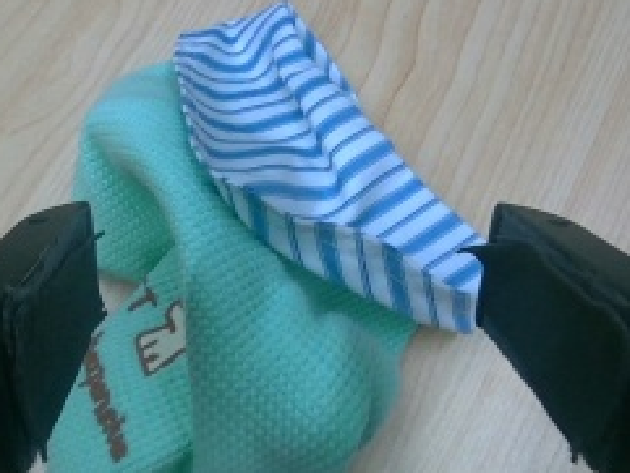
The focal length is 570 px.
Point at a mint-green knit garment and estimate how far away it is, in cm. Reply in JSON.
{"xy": [231, 398], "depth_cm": 12.4}
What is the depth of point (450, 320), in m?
0.162
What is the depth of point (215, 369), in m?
0.125
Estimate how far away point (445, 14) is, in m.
0.224
